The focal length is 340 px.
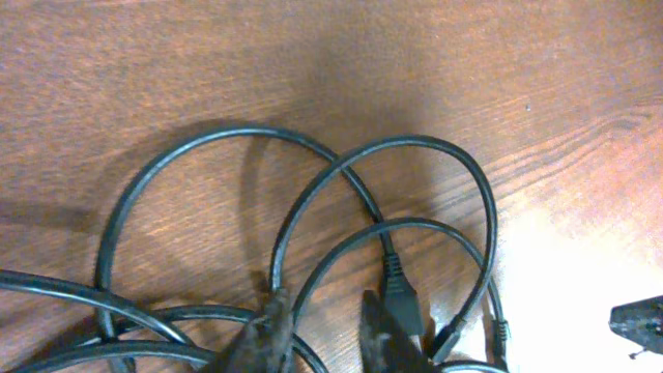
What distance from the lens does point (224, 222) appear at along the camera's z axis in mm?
155

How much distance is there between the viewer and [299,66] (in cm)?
18.0

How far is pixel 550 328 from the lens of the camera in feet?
0.840

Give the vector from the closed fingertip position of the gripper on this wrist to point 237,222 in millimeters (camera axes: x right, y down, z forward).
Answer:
(-43, -17, 62)

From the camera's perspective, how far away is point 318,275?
0.546 ft

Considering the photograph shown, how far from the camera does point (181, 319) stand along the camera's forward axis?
0.450ft

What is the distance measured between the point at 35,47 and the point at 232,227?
104 millimetres

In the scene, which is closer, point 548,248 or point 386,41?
point 386,41

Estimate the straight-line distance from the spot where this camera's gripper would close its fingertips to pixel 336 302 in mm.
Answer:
85

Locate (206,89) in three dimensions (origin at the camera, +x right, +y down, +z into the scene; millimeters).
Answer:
(-59, -46, 157)

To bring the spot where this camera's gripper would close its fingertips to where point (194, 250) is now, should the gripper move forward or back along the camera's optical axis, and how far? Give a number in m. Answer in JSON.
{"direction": "forward", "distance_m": 0.052}

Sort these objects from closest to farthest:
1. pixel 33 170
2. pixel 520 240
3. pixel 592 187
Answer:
pixel 33 170
pixel 520 240
pixel 592 187

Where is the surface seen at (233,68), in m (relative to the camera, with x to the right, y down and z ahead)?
(-0.048, -0.058, 0.164)

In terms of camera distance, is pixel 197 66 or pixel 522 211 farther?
pixel 522 211

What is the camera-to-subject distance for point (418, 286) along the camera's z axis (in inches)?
7.94

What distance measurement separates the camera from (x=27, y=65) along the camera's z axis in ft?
0.418

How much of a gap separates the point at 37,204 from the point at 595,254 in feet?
1.272

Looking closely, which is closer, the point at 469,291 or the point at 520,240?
the point at 469,291

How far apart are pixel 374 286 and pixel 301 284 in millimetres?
44

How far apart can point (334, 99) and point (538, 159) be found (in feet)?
0.612

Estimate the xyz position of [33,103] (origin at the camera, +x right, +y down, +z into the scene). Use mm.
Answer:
(-114, -32, 127)

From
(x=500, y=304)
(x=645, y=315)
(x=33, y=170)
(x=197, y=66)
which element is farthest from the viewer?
(x=500, y=304)

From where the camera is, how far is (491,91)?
0.826 ft

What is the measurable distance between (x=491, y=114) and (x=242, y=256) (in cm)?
20.4

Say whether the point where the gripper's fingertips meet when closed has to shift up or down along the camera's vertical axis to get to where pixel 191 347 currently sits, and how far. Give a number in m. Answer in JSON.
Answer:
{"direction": "down", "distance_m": 0.028}

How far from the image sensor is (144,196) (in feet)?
0.462

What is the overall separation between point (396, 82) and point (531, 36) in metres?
0.163
